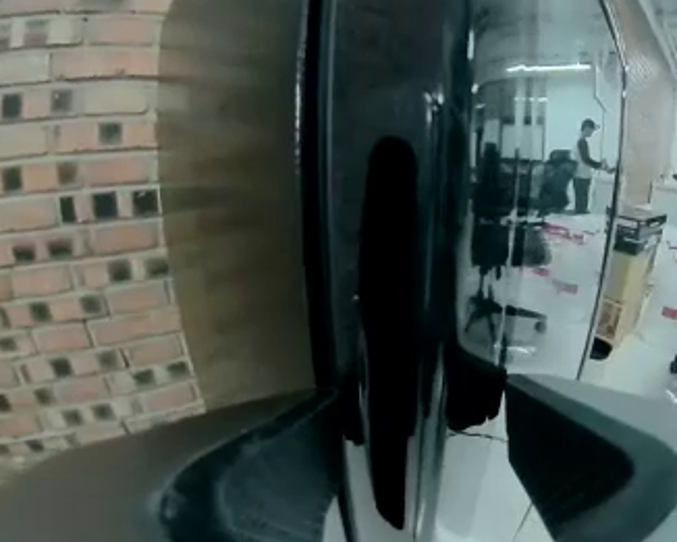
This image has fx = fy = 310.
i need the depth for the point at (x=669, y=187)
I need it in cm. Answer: Approximately 226.6 cm.
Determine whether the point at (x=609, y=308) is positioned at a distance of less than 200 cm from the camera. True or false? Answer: true
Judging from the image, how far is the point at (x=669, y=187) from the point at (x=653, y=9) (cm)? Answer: The distance is about 207.9 cm.
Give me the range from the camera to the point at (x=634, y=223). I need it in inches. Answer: Maybe 36.9 in.
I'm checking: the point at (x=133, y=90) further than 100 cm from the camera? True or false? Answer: false
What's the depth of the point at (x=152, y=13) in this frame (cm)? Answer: I'd estimate 43.4 cm.
